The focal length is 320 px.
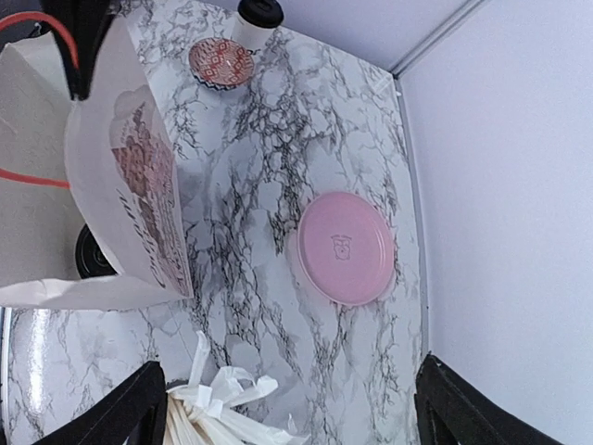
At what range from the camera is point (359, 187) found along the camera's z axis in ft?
2.012

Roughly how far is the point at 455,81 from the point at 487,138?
0.619 ft

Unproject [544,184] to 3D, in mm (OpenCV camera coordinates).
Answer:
(439, -61, 426)

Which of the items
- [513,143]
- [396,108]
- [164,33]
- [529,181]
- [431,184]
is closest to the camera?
[529,181]

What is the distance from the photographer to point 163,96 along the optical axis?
0.490 metres

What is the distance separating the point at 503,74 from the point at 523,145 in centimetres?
17.0

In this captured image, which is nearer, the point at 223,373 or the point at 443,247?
the point at 223,373

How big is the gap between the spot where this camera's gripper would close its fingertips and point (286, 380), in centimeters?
39.7

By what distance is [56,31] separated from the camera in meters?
0.126

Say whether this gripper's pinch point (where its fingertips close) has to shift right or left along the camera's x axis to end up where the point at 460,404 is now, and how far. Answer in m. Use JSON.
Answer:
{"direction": "right", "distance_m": 0.043}

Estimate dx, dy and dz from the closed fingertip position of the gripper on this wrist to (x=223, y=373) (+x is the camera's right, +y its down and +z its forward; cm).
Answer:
(-5.2, 6.7, 13.4)

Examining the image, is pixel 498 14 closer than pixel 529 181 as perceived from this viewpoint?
No

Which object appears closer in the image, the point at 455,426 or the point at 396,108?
the point at 455,426

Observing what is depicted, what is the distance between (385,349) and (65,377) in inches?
20.43

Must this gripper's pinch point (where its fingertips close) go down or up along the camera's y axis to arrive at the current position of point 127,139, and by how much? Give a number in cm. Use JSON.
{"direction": "up", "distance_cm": 11.7}

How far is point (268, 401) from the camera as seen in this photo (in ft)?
1.378

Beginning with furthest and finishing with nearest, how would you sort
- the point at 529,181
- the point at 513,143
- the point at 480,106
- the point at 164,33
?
the point at 480,106 → the point at 164,33 → the point at 513,143 → the point at 529,181

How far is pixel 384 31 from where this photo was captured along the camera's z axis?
28.14 inches

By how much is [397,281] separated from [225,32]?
62.2cm

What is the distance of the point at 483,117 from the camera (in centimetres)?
56.2

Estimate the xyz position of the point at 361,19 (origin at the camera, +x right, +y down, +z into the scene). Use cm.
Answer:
(18.3, -50.8, 68.3)

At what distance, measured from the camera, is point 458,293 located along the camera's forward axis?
564mm

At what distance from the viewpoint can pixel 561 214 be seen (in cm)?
39.1

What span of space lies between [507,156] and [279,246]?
461 millimetres

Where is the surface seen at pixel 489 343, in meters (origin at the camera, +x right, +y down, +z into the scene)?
(0.362, 0.222, 0.471)

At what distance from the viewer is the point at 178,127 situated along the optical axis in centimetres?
48.7

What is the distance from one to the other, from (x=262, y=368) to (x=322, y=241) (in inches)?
8.98
